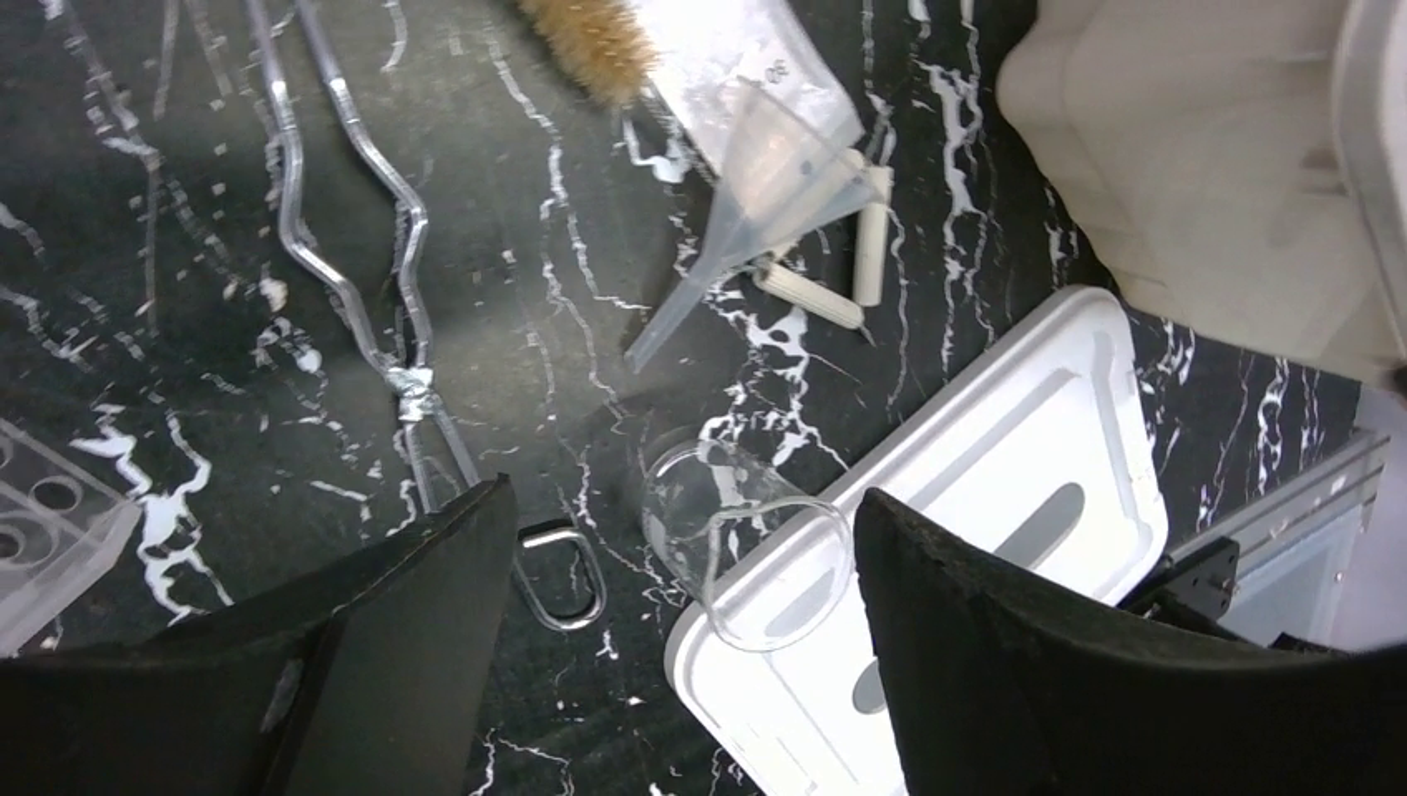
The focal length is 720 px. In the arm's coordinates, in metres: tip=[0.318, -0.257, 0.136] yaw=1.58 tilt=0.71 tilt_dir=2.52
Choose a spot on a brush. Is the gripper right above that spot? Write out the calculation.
Brush: pixel (593, 33)
Spot straight below the gripper: (529, 359)
Gap right in the picture ≈ 0.020 m
Gap up in the picture ≈ 0.101 m
Picture right, in the arm's axes = (cos(yaw), sin(yaw)) = (cos(1.58), sin(1.58)) = (-0.009, 1.000)
Picture up, in the arm's axes = (-sin(yaw), cos(yaw)) = (-1.000, -0.009)
Move = gap right * picture right + gap up * picture up = 0.020 * (-0.009, 1.000) + 0.101 * (-1.000, -0.009) = (-0.101, 0.019) m
Target = tip + move = (0.318, -0.257) + (-0.101, 0.019) = (0.217, -0.238) m
Length of the move = sqrt((-0.101)^2 + 0.019^2) = 0.103 m
Lined up (within 0.02 m)? 0.103 >= 0.02, so no
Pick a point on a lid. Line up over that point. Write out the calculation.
Lid: pixel (1017, 460)
Spot straight below the gripper: (529, 359)
Gap right in the picture ≈ 0.237 m
Gap up in the picture ≈ -0.074 m
Picture right, in the arm's axes = (cos(yaw), sin(yaw)) = (cos(1.58), sin(1.58)) = (-0.009, 1.000)
Picture up, in the arm's axes = (-sin(yaw), cos(yaw)) = (-1.000, -0.009)
Move = gap right * picture right + gap up * picture up = 0.237 * (-0.009, 1.000) + (-0.074) * (-1.000, -0.009) = (0.072, 0.238) m
Target = tip + move = (0.318, -0.257) + (0.072, 0.238) = (0.390, -0.019) m
Length of the move = sqrt(0.072^2 + 0.238^2) = 0.249 m
Already lined up (within 0.02 m)? 0.249 >= 0.02, so no
